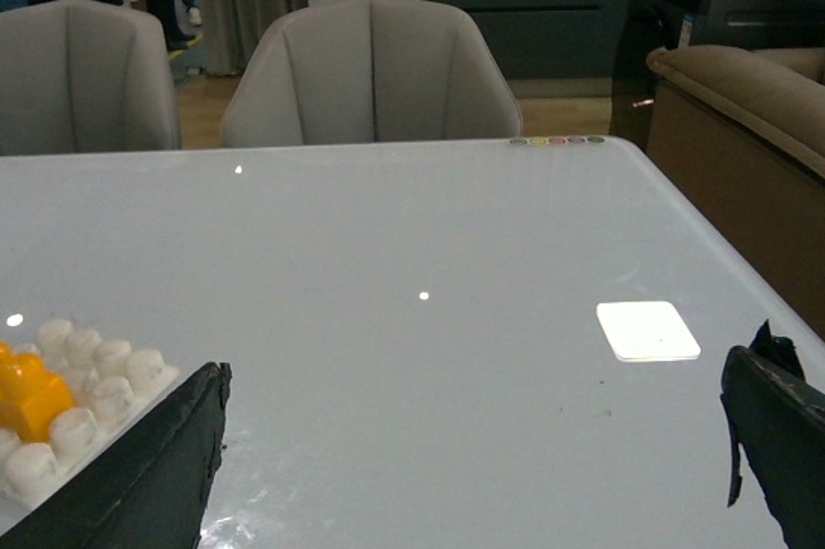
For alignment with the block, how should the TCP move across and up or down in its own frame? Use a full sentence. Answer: Aiming the tool tip at the block without moving forward requires 253 millimetres left and 208 millimetres down.
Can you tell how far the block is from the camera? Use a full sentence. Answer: Looking through the camera, the block is about 381 millimetres away.
